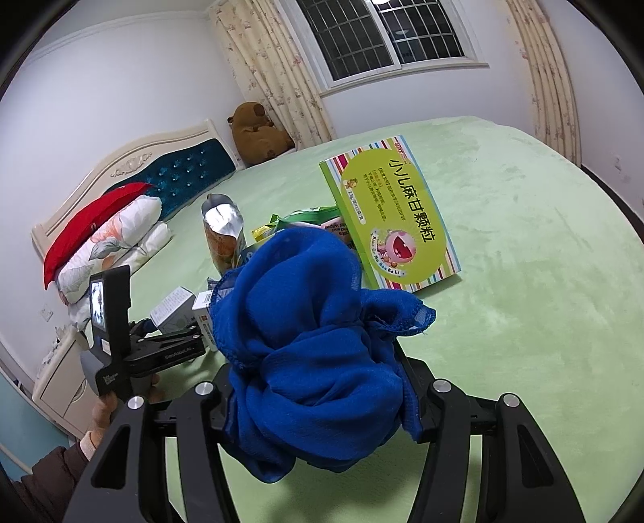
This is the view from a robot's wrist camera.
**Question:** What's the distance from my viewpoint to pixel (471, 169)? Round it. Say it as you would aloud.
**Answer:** Forty centimetres.

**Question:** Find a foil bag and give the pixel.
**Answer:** (223, 229)

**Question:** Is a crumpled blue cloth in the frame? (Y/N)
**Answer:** Y.

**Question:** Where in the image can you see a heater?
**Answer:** Not found.

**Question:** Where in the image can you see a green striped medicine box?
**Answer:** (399, 217)

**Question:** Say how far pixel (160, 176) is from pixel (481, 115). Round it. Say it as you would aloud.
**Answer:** Two hundred forty-eight centimetres.

